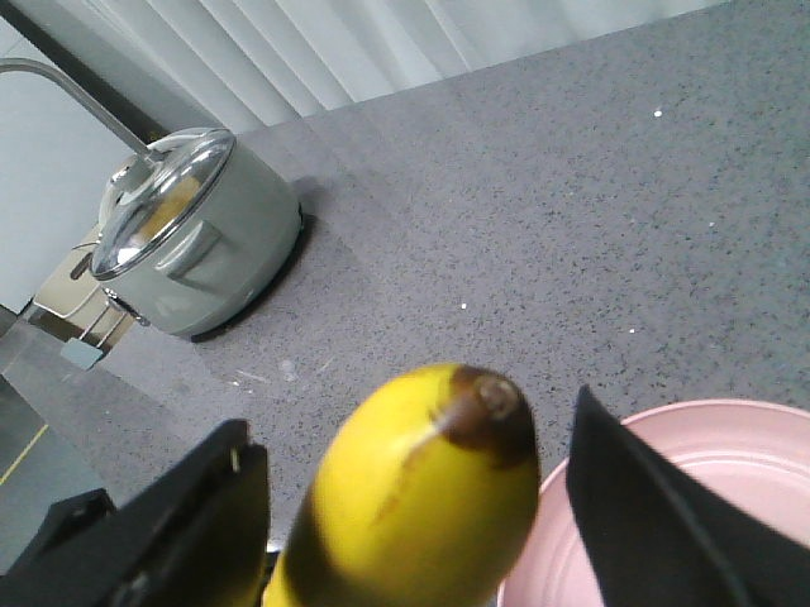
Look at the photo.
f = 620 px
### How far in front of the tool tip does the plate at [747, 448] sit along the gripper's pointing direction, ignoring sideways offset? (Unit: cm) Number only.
16.0

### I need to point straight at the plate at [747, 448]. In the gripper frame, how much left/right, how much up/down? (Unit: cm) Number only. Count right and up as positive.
16.3, -10.7

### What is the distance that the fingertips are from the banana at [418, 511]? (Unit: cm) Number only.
2.2

